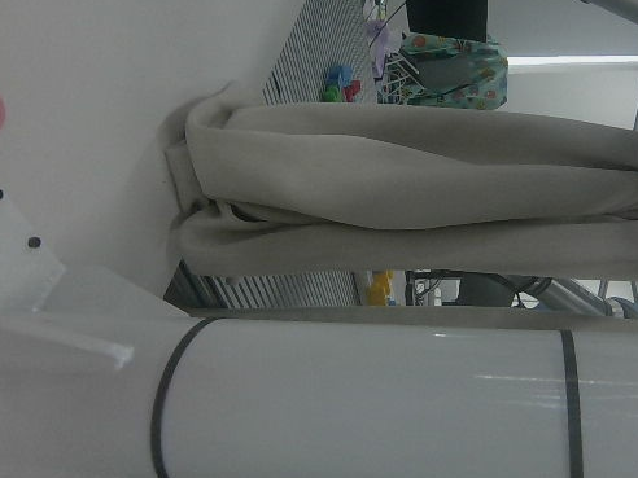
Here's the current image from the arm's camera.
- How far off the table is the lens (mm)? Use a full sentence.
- The lens's height over the table is 408 millimetres.
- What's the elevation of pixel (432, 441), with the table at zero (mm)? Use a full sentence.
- Measured up from the table, pixel (432, 441) is at 371 millimetres.
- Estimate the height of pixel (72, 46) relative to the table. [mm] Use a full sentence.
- Relative to the table, the height of pixel (72, 46) is 0 millimetres.
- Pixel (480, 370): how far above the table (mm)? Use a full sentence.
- Relative to the table, the height of pixel (480, 370) is 400 millimetres.
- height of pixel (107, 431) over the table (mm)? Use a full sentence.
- Measured up from the table, pixel (107, 431) is at 159 millimetres.
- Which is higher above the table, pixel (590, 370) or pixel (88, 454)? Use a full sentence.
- Of pixel (590, 370) and pixel (88, 454), pixel (590, 370) is higher.
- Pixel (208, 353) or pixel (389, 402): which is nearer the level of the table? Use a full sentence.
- Of pixel (208, 353) and pixel (389, 402), pixel (208, 353) is lower.
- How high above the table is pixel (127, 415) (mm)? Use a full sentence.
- Measured up from the table, pixel (127, 415) is at 172 millimetres.
